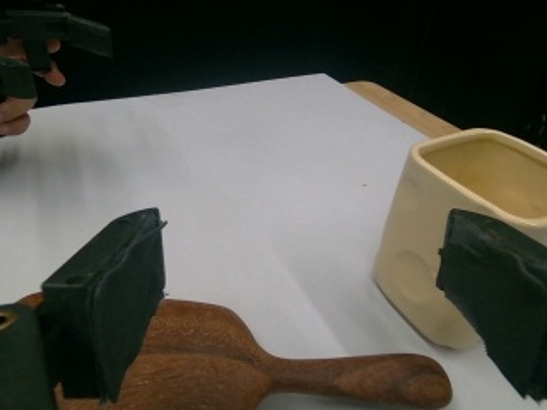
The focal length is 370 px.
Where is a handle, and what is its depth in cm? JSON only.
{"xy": [392, 380], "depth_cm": 18.9}
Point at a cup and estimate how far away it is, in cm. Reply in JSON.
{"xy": [477, 171], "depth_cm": 24.5}
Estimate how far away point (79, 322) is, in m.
0.06
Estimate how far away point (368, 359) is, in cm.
19.8
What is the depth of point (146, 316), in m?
0.09
